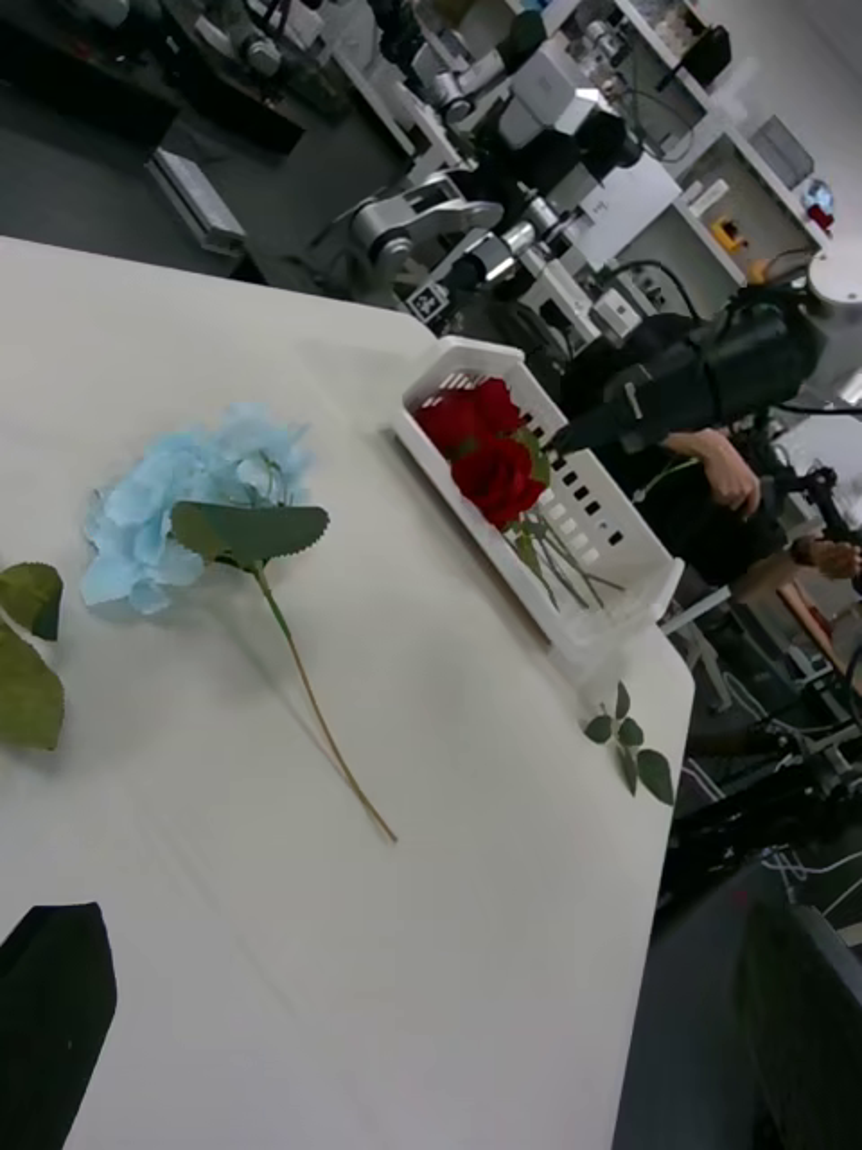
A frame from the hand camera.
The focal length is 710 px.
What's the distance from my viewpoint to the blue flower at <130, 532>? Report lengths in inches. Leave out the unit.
15.1
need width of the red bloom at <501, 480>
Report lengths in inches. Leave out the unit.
2.9
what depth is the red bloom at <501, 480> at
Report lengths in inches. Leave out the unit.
28.4
